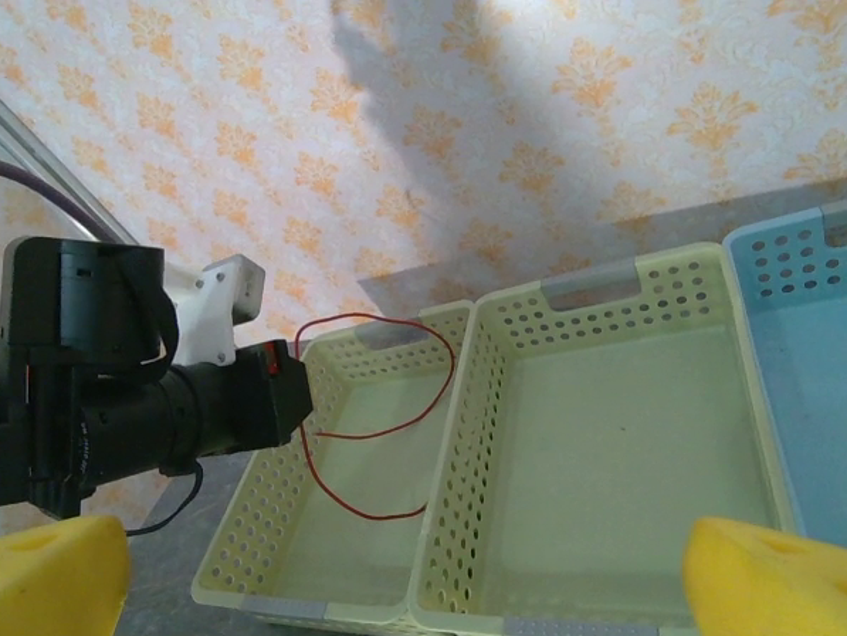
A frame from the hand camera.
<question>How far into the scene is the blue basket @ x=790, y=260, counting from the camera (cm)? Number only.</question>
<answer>41.9</answer>
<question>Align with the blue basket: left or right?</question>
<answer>right</answer>
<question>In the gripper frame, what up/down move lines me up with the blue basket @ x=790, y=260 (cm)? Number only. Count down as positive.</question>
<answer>6.0</answer>
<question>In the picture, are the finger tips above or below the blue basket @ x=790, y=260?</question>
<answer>below</answer>
